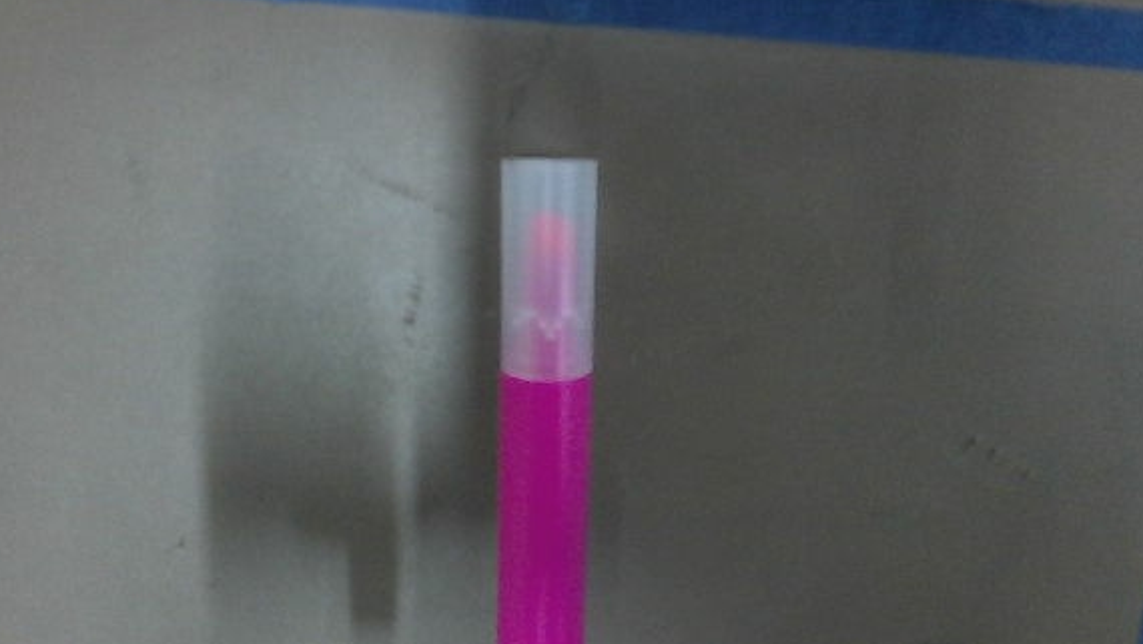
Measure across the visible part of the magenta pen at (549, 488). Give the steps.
Actual size ≈ 1.5 cm
Opposite edges: (500, 488), (587, 489)
Size in the image = √((587 − 500)² + (489 − 488)²) = 87 px
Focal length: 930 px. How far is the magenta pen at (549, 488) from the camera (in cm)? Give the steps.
Distance from the camera = focal length × actual size ÷ size in the image = 930 × 1.5 ÷ 87 = 16.0 cm
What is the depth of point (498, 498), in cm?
16.1
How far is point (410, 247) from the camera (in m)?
0.150
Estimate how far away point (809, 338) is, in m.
0.157
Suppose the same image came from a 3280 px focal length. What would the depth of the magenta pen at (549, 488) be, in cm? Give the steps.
Distance from the camera = focal length × actual size ÷ size in the image = 3280 × 1.5 ÷ 87 = 56.6 cm
